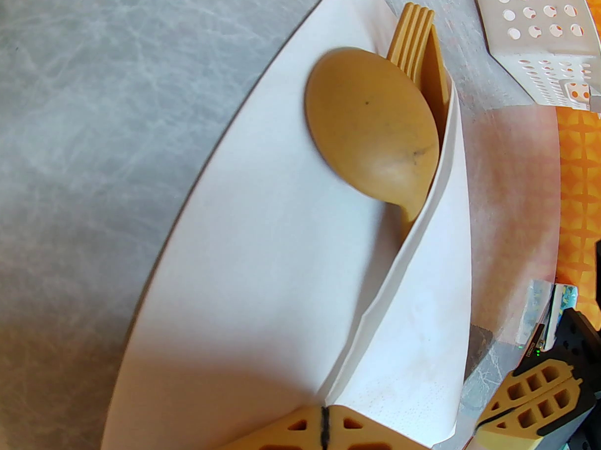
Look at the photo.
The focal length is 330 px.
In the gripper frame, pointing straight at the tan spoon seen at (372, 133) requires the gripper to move up.
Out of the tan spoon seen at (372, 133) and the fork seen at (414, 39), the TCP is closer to the tan spoon.
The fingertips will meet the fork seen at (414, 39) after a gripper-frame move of 4 cm to the right, 10 cm up and 4 cm forward.
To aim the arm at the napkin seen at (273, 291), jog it 0 cm to the left and 4 cm up.
